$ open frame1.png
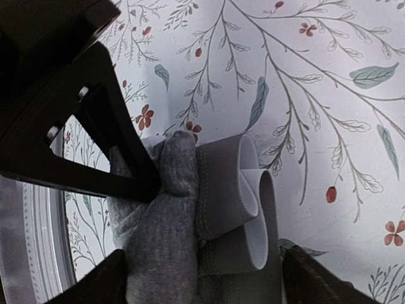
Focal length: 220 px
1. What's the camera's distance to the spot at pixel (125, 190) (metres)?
About 0.093 m.
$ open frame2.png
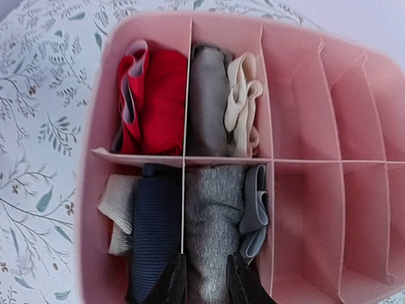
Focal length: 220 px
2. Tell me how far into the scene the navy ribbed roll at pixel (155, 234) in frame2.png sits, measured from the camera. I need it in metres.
About 0.135 m.
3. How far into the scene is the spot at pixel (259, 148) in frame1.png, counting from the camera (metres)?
About 0.115 m.
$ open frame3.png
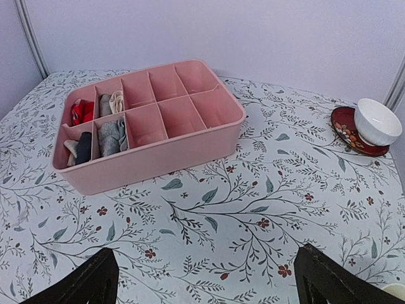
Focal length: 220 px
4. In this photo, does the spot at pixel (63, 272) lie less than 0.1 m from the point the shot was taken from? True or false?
False.
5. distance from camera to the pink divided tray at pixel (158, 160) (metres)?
About 0.310 m.
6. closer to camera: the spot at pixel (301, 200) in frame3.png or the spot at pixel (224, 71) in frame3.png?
The spot at pixel (301, 200) in frame3.png.
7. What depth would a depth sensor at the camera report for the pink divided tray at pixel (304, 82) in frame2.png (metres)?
About 0.195 m.
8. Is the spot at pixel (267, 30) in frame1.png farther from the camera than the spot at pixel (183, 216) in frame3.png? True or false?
False.
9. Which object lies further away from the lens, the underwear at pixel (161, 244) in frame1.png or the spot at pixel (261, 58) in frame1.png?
The spot at pixel (261, 58) in frame1.png.
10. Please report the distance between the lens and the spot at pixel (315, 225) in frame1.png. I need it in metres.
About 0.093 m.
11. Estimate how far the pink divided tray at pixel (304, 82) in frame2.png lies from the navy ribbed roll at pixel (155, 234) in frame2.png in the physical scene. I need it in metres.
About 0.193 m.
